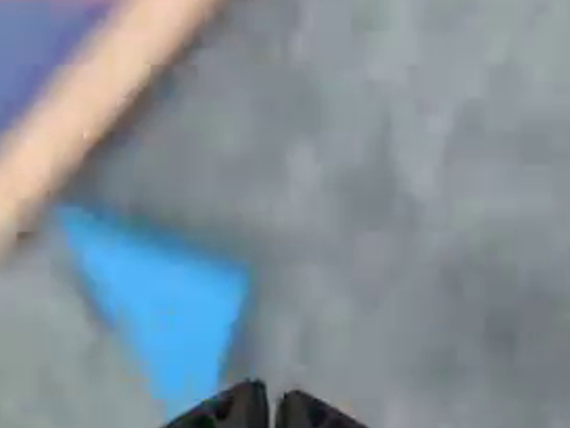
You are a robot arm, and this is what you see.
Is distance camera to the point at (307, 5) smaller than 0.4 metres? Yep
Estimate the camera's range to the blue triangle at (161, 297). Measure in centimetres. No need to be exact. ~16 centimetres
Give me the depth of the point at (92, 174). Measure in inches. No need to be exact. ~7 inches
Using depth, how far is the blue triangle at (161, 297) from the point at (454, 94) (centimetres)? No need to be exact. ~6 centimetres
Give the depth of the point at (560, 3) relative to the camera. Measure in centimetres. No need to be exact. ~16 centimetres
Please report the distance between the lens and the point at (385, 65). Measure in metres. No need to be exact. ~0.16 metres
